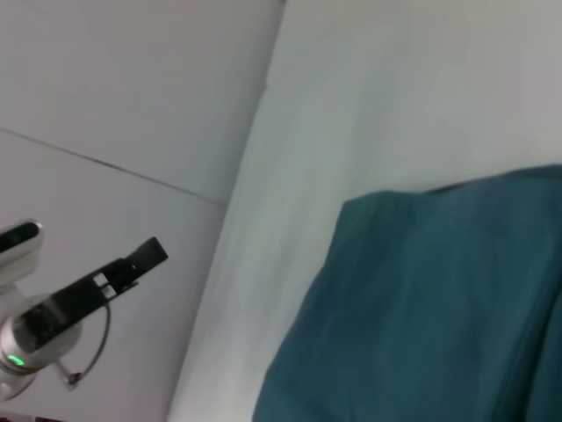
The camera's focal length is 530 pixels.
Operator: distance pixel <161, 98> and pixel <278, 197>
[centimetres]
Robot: 36.1 cm
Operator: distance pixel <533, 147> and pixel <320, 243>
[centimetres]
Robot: 24.8 cm
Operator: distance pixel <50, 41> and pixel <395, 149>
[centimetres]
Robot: 65.6 cm
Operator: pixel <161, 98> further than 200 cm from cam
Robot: no
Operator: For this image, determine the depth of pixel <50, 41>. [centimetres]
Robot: 84.9 cm
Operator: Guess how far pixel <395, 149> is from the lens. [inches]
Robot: 17.2 in
